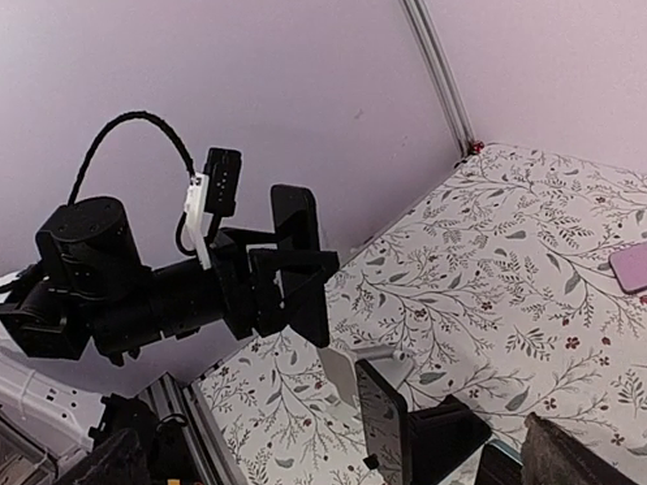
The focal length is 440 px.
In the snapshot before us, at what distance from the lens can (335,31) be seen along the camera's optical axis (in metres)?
0.683

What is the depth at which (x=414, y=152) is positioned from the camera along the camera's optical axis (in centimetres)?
83.9

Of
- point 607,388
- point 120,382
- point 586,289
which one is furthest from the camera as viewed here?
point 120,382

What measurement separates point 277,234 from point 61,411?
32.8cm

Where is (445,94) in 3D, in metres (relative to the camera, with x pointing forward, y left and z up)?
(0.813, -0.240, 0.290)

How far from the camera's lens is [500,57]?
66.3 cm

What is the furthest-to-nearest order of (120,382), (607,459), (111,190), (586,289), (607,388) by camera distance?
(120,382) → (111,190) → (586,289) → (607,388) → (607,459)

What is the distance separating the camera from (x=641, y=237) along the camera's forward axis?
479 mm

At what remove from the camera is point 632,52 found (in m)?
0.454

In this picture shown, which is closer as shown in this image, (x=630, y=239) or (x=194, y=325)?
(x=194, y=325)

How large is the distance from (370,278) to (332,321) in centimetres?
9.3

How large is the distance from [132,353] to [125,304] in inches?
1.83

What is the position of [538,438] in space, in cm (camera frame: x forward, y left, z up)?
(8.7, -4.9, -4.5)

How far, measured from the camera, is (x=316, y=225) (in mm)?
364

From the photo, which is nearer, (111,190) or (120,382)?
(111,190)

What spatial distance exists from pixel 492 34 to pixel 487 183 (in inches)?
10.16

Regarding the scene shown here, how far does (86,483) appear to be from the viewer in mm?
70

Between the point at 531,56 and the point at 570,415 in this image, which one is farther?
the point at 531,56

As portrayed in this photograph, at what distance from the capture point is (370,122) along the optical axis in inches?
30.36

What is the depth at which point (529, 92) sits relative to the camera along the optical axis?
66.3 cm

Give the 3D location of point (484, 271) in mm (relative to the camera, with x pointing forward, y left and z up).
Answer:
(582, -221, -40)

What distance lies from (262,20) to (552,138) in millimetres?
522

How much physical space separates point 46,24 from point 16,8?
0.052m
